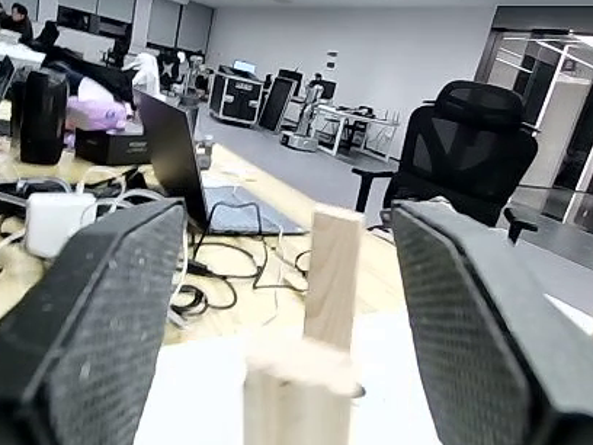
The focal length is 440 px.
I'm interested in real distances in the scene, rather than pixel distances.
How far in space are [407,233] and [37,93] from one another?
104.1 cm

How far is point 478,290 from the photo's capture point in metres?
0.063

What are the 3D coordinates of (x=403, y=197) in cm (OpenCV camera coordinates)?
(44.9, -11.0, 184.8)

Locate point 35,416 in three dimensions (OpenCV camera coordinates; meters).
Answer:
(-0.030, 0.023, 0.052)

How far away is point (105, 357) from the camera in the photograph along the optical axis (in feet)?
0.213

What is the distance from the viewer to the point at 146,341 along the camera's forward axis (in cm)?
7.9

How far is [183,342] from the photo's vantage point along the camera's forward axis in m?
0.499

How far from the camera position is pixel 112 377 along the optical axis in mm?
67

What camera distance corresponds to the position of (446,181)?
1.733 m

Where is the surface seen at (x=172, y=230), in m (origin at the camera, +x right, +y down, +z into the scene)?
(-0.027, 0.002, 0.094)

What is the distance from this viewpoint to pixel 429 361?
0.255 feet

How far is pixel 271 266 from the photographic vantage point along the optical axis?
0.747 meters

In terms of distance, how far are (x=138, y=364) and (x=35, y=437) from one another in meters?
0.023

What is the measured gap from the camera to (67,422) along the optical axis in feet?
0.187

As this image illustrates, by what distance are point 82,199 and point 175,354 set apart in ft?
0.766
